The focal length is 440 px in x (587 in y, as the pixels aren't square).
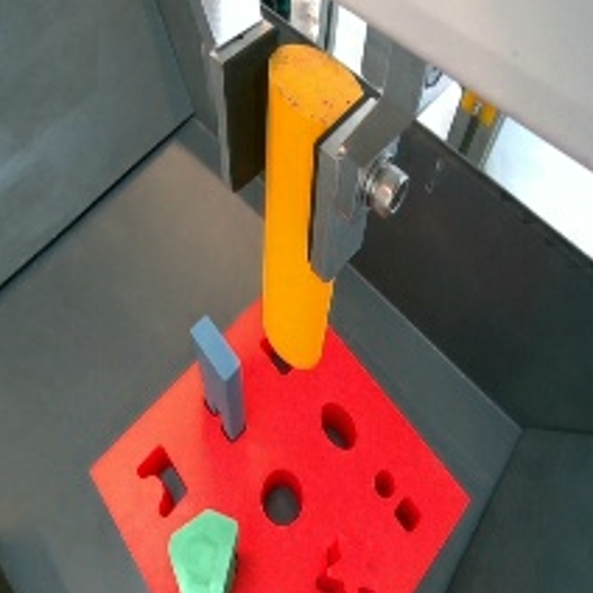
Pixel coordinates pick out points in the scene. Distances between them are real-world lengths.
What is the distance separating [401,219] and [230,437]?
0.779 ft

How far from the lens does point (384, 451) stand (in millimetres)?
389

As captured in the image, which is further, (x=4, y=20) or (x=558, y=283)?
(x=4, y=20)

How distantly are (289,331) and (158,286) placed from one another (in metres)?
0.342

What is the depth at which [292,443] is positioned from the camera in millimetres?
385

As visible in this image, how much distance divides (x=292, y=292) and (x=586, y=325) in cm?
31.0

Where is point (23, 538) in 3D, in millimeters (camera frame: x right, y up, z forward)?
(-250, -167, 383)

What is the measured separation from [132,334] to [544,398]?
1.371 feet

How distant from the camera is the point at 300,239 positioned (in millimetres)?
154

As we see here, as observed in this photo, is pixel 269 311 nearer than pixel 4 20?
Yes

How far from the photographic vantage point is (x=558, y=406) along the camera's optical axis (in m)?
0.421

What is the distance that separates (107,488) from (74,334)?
0.162 m

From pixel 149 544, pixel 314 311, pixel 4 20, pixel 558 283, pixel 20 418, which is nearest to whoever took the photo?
pixel 314 311

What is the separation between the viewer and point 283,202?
5.90 inches

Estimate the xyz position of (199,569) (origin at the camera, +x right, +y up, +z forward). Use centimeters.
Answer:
(-5.6, -11.9, 25.0)

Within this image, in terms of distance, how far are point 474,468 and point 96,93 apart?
1.753 ft

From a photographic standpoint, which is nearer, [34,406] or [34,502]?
[34,502]

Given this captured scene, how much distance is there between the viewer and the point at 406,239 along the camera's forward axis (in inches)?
18.09

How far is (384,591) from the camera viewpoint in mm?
346

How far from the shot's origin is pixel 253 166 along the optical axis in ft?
0.533

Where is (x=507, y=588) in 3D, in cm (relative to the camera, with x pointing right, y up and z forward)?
(17.1, -17.9, 36.5)

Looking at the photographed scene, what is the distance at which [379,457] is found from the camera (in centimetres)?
38.7

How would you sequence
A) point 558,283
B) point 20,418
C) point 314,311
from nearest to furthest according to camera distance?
point 314,311, point 558,283, point 20,418
